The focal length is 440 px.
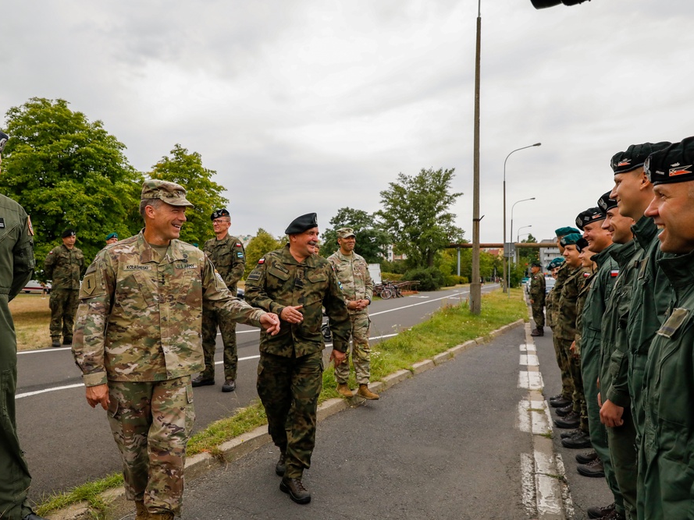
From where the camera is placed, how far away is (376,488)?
11.4 ft

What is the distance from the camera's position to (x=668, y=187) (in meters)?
1.76

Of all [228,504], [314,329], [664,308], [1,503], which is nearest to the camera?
[664,308]

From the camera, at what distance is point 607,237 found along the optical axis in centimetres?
412

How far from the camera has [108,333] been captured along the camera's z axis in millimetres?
2786

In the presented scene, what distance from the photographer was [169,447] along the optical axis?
8.76 feet

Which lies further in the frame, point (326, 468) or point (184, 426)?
point (326, 468)

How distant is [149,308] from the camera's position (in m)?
2.81

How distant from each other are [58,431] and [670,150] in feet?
17.7

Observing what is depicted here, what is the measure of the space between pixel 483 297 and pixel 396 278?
75.4 ft

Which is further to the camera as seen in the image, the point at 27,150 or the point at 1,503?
the point at 27,150

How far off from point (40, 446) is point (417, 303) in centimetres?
2157

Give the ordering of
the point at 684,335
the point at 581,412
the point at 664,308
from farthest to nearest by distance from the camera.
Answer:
the point at 581,412
the point at 664,308
the point at 684,335

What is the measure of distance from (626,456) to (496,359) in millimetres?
6576

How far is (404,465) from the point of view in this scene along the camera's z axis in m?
3.90

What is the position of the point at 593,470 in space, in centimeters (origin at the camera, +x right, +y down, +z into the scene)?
(214, 183, 383)

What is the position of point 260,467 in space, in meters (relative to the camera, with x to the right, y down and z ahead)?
(-0.75, 1.79, 3.79)

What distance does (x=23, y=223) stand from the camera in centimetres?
304

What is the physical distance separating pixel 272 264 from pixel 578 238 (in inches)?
182

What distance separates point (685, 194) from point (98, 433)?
5.03 metres

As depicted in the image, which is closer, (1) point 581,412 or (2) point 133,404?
(2) point 133,404

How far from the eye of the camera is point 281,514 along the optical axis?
3.05m

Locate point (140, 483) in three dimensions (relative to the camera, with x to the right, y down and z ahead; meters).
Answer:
(-1.30, 1.41, 2.75)
